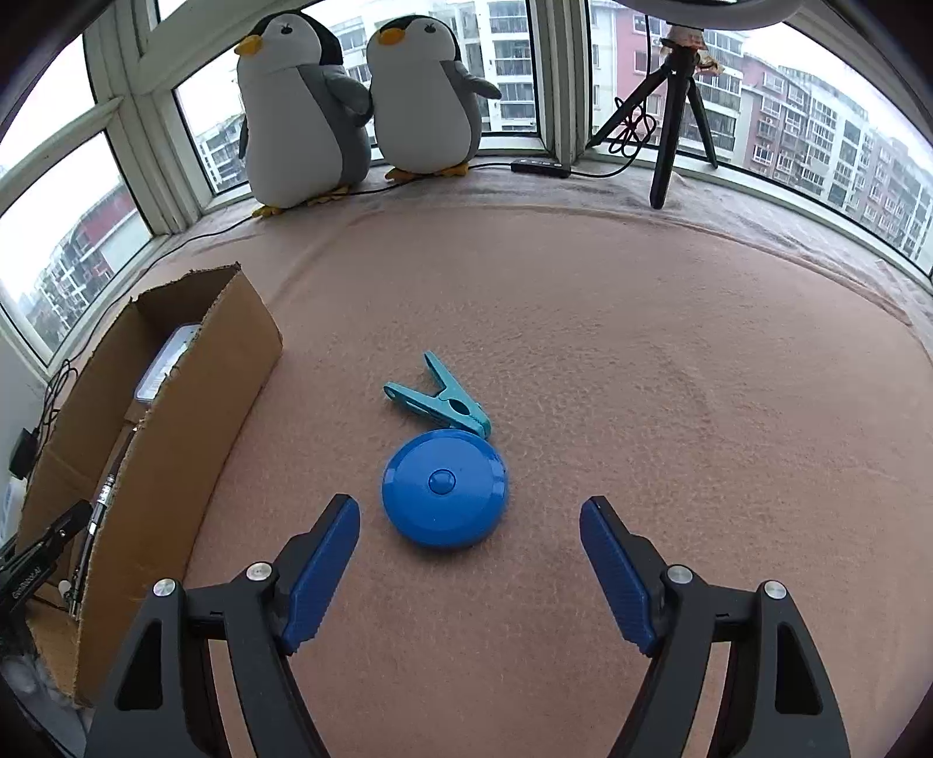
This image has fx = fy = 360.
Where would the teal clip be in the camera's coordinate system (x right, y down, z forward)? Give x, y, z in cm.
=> (-0.7, 0.1, 16.1)
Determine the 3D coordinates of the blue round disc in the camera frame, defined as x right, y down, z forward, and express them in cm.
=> (-0.9, 3.0, 13.5)
